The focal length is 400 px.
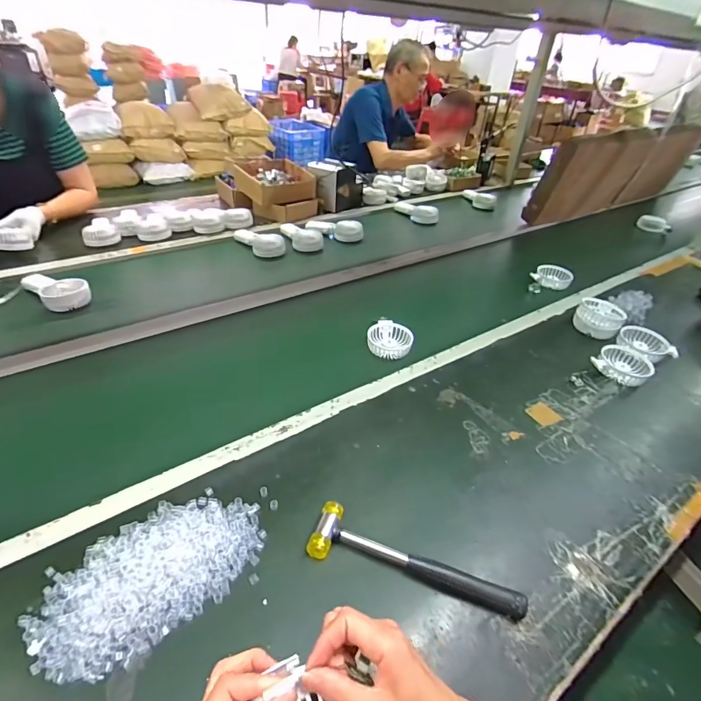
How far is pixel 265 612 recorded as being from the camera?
0.42 meters

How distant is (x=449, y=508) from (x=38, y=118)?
55.69 inches

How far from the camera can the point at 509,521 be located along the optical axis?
0.52 m

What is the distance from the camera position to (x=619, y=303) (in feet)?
3.17

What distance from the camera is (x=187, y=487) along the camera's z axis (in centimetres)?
51.1

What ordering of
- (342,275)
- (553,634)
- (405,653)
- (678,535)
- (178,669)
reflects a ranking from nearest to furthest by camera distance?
1. (405,653)
2. (178,669)
3. (553,634)
4. (678,535)
5. (342,275)

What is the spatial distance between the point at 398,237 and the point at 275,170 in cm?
47.8

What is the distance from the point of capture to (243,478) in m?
0.53

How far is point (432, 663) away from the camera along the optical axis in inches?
15.69

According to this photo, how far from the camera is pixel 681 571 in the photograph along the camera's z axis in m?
1.10

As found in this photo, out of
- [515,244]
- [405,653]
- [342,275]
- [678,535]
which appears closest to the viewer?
[405,653]

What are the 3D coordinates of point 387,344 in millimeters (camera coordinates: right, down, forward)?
(74, -13, 805)

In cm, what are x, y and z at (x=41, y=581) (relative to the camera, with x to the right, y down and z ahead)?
(-31.5, 23.6, 41.3)

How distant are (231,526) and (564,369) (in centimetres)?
63.7

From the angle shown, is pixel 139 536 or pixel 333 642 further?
pixel 139 536

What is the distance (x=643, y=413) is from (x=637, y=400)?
0.107ft

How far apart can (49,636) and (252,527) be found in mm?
202

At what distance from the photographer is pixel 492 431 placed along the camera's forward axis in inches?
25.06

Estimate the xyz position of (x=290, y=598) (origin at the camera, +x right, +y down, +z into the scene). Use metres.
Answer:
(-0.063, 0.262, 0.428)

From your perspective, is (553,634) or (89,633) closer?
(89,633)

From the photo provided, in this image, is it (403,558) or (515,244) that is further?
(515,244)

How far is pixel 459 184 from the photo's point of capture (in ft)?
5.57

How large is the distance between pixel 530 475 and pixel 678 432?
29.4 cm
